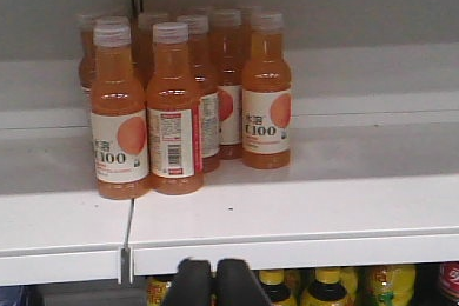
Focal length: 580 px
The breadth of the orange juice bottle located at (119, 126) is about 2.3 inches.
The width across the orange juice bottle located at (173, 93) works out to 2.3 inches.
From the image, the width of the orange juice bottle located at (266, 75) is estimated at 2.3 inches.
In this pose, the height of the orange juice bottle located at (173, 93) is 7.4 inches.
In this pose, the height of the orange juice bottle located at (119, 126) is 7.5 inches.
